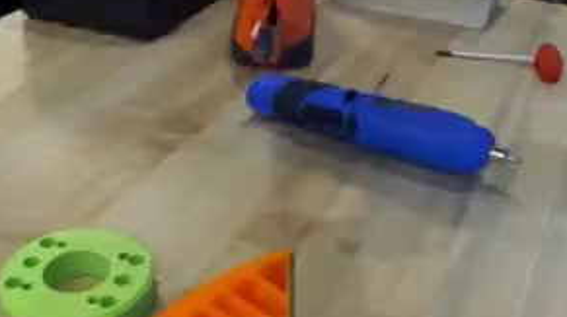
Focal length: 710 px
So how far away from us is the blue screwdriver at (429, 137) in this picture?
0.529 m
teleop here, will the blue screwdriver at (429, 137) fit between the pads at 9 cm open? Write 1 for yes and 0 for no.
1
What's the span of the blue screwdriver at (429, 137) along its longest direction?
0.223 m
